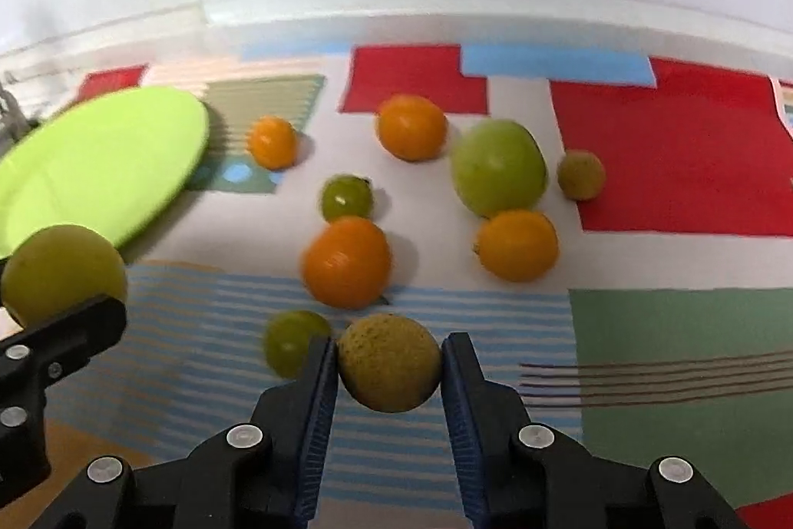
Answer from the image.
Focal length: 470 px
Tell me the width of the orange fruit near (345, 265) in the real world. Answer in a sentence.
My estimate is 3.6 cm.
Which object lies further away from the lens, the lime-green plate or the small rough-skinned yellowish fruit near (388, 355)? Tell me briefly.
The lime-green plate, I'd say.
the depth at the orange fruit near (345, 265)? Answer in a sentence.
Its depth is about 19.0 cm.
